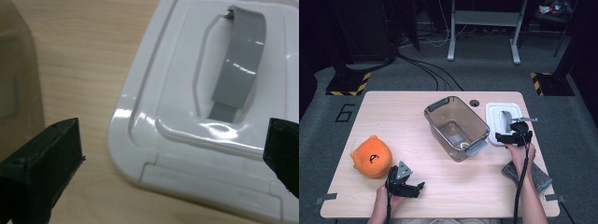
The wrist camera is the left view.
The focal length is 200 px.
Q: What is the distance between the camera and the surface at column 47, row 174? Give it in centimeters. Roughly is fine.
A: 6 cm
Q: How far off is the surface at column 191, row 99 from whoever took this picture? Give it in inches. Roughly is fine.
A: 7 in
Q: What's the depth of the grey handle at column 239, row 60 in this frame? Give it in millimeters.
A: 146 mm
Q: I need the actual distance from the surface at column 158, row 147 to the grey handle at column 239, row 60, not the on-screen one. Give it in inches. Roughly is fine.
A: 4 in
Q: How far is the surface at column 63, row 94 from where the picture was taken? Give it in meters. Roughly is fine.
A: 0.20 m
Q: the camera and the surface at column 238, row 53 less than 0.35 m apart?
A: Yes
